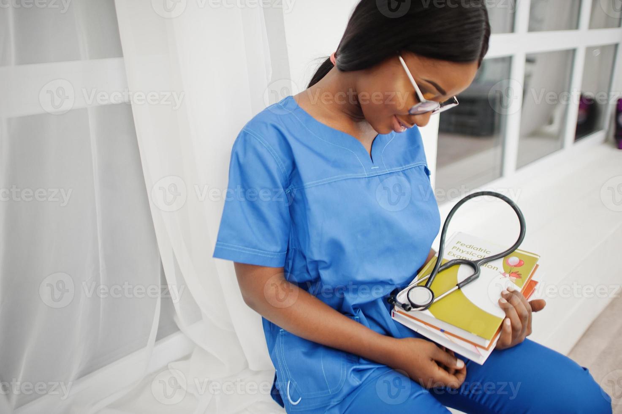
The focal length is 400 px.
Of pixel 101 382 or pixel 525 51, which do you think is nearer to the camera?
pixel 101 382

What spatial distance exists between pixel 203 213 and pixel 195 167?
0.40 ft

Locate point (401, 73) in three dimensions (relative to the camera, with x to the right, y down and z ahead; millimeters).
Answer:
(163, -240, 723)

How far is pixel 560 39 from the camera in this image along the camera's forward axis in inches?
92.0

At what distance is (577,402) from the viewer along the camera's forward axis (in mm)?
836

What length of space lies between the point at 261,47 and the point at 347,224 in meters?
0.51

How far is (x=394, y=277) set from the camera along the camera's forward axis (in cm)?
90

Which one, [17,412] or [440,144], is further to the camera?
[440,144]

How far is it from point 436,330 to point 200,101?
0.72 metres

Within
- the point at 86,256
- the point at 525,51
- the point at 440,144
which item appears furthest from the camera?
the point at 440,144

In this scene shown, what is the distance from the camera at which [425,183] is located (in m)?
1.00

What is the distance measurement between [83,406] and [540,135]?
301 cm

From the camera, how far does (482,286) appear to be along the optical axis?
899 mm

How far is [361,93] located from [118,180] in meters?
0.63

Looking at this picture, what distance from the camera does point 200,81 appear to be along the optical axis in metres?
0.92

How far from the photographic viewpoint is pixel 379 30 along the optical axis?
2.32ft

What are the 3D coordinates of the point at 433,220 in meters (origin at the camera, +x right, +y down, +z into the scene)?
(0.29, 0.03, 0.96)

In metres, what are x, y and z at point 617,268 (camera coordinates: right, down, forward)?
(1.54, 0.31, 2.02)

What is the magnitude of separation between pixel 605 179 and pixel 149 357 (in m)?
2.68

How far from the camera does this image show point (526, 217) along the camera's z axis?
2.03m

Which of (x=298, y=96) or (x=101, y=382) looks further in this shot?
(x=101, y=382)

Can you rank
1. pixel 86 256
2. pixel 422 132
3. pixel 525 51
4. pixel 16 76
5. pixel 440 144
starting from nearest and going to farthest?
1. pixel 16 76
2. pixel 86 256
3. pixel 422 132
4. pixel 525 51
5. pixel 440 144

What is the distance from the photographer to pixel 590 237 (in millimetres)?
1848
